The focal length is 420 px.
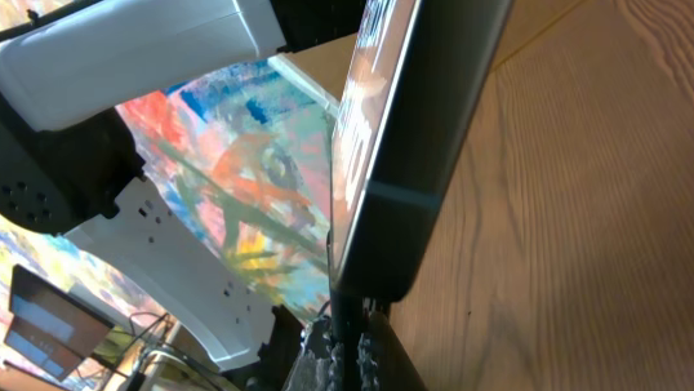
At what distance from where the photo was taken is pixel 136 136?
1.07 m

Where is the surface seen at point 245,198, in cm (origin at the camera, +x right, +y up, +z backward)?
(-28.2, -0.7, -116.0)

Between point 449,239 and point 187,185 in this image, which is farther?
point 187,185

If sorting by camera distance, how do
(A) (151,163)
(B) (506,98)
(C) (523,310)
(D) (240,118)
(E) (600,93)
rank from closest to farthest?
(C) (523,310)
(E) (600,93)
(B) (506,98)
(D) (240,118)
(A) (151,163)

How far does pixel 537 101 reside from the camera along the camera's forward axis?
58.5cm

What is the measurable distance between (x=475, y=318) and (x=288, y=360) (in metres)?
0.20

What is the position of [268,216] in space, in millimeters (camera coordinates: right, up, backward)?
(-223, -59, -1190)

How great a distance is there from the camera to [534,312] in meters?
0.38

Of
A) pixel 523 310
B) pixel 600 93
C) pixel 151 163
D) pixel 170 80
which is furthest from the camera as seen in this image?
pixel 151 163

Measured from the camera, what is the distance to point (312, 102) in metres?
0.91

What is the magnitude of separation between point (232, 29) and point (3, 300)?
2.56 metres

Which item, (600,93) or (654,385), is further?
(600,93)

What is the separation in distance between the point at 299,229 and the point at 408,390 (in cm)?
114.8

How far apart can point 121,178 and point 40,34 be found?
12.8 cm

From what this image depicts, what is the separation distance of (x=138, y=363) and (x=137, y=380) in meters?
0.07

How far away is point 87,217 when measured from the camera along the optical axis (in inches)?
11.73

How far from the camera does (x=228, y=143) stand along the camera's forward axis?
104.0cm

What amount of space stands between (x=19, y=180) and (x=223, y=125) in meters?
0.76

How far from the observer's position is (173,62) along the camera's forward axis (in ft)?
0.79

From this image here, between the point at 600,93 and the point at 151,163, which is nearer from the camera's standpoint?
the point at 600,93

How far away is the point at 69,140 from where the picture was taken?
0.943 ft

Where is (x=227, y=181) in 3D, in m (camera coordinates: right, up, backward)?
(-0.324, 0.039, -1.130)

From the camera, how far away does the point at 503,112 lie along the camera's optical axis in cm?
63.6
